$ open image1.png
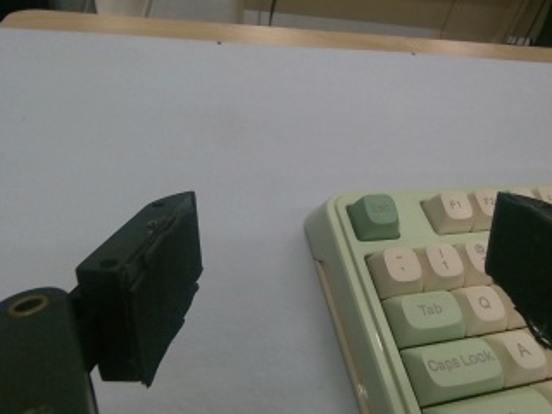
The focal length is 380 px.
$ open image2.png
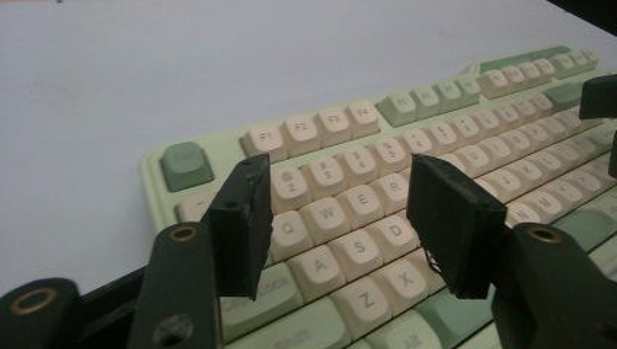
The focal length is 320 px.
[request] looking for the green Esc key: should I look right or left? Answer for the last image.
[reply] Left.
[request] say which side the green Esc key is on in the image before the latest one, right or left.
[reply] Right.
